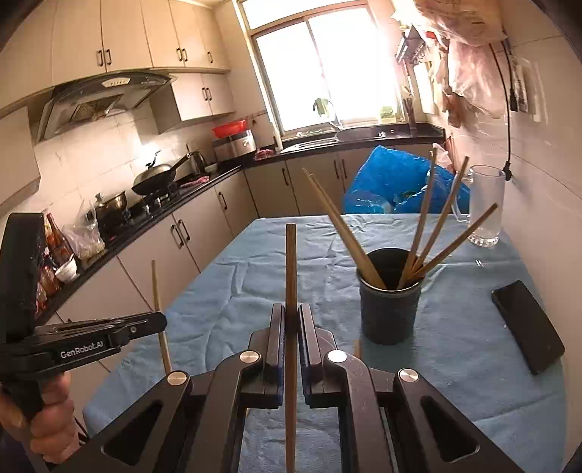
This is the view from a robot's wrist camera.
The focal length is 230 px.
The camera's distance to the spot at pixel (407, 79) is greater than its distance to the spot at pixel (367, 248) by 82.5 cm.
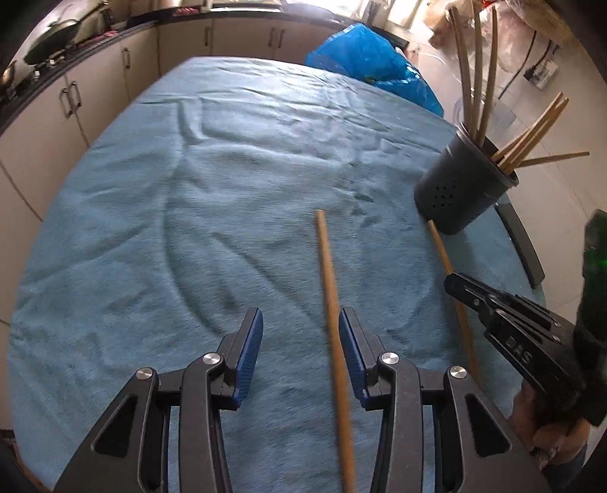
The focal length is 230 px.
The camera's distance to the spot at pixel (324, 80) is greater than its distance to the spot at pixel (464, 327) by 17.3 cm.
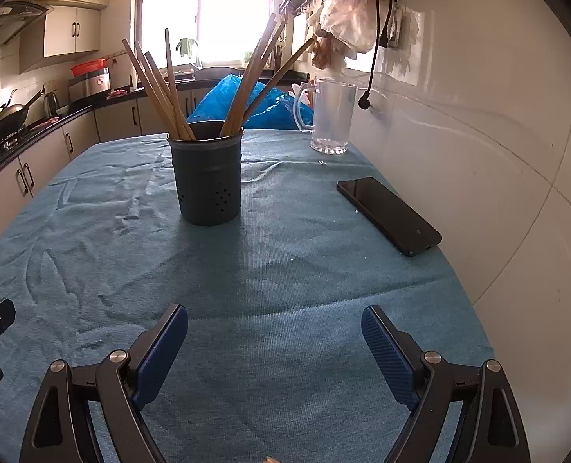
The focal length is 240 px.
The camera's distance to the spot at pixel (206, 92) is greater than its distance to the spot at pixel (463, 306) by 103.5 cm.
